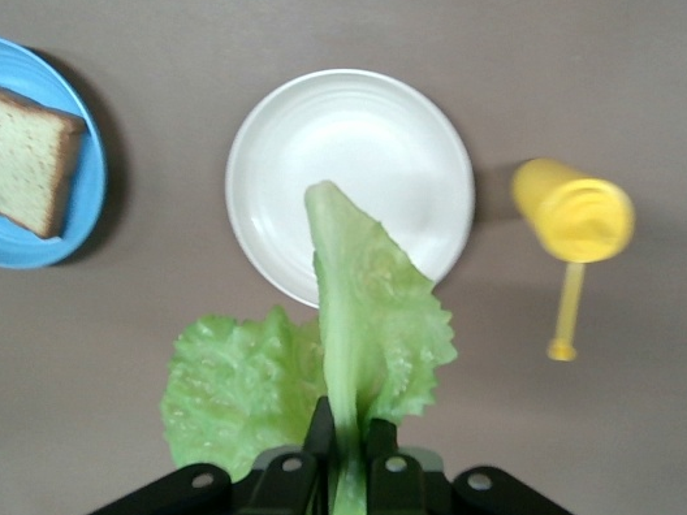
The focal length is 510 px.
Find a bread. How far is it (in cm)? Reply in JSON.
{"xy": [26, 142], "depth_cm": 41.9}
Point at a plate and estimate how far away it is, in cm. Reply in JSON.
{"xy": [355, 129], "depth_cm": 41.0}
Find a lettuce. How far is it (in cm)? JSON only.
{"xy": [249, 380], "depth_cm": 16.4}
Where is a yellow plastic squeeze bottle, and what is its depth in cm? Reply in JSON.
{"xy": [580, 216], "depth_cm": 26.3}
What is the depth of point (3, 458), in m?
0.551
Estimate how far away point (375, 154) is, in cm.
41.4
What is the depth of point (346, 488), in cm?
13.6
